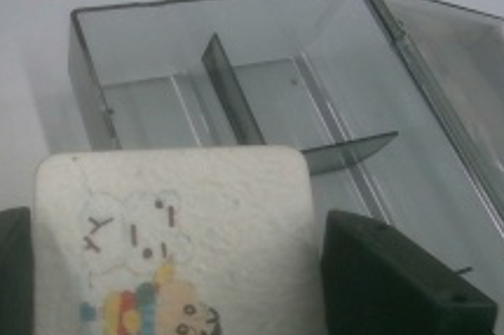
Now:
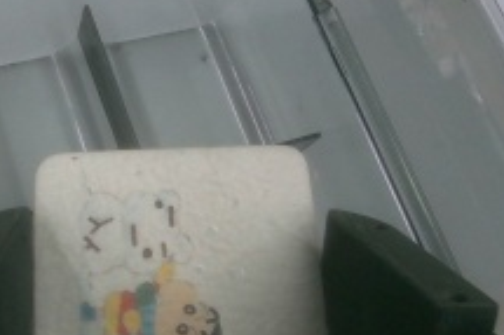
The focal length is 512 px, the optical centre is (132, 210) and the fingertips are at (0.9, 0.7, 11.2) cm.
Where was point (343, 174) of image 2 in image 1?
[420, 171]
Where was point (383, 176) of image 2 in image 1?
[464, 174]
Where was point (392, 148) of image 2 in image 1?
[468, 147]
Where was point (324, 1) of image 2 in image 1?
[399, 30]
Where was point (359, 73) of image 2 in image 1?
[432, 85]
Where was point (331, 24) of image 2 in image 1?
[406, 47]
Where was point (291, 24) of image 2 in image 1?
[366, 54]
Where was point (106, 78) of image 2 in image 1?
[231, 88]
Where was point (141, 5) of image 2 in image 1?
[255, 36]
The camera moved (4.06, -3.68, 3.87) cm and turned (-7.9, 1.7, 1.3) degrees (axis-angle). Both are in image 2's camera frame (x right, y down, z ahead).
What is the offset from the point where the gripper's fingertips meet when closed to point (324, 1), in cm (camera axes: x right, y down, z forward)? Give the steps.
Match in image 1: (399, 30)
Lens distortion: small
Without the rotation = (399, 30) rotated by (7.9, -1.7, -1.3) degrees = (390, -57)
Disparity in x = 390 - 324 = 66 px
Pixels from centre = 390 - 132 = 258 px
Depth = (focal length * move right - pixels from centre * move ahead) / disparity = (512 * 4.06 - 258 * 3.87) / 66 = (2078.72 - 998.46) / 66 = 1080.26 / 66 = 16.4 cm
Right of the camera = (x - centre x) * depth / focal length = (324 - 132) * 16.4 / 512 = 6.1 cm
Down from the camera = (y - centre y) * depth / focal length = (1 - 210) * 16.4 / 512 = -6.7 cm
Offset = (right, down, depth) - fingertips = (6.1, -6.7, 16.4) - (0.9, 0.7, 11.2) = (5.2, -7.4, 5.2) cm
Between the fingers? no
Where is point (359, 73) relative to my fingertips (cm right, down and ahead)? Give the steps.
Match in image 1: (432, 85)
Lens distortion: small
Without the rotation = (432, 85) rotated by (7.9, -1.7, -1.3) degrees = (421, 3)
Disparity in y = 3 - 73 = -70 px
Pixels from centre = 3 - 210 = -207 px
Depth = (focal length * move down - pixels from centre * move ahead) / disparity = (512 * (-3.68) - (-207) * 3.87) / (-70) = (-1884.16 - (-801.09)) / (-70) = -1083.07 / (-70) = 15.5 cm
Right of the camera = (x - centre x) * depth / focal length = (359 - 132) * 15.5 / 512 = 6.9 cm
Down from the camera = (y - centre y) * depth / focal length = (73 - 210) * 15.5 / 512 = -4.1 cm
Offset = (right, down, depth) - fingertips = (6.9, -4.1, 15.5) - (0.9, 0.7, 11.2) = (6.0, -4.8, 4.3) cm
Between the fingers? no
